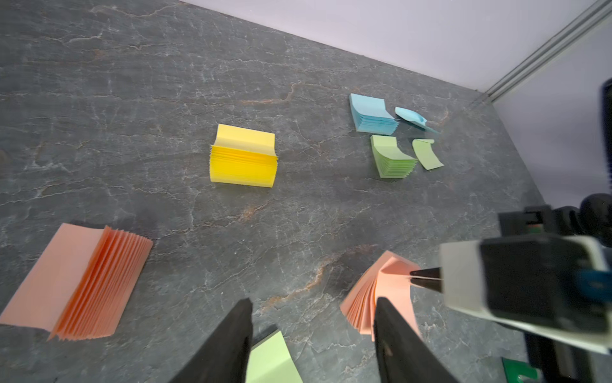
<question>Which side of the frame should the arm head for if it wants to avoid the light green page seen at (427, 154): right or left? Format: JSON</question>
<answer>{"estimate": "left"}</answer>
<question>Once the photo is flipped left to right, which side of the frame holds the light green page seen at (427, 154), right or left? Format: JSON</question>
<answer>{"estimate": "left"}</answer>
<question>Which direction in the picture, left or right, would the light blue page seen at (412, 117) travel if it were pushed directly toward the gripper? Format: JSON</question>
<answer>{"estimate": "left"}</answer>
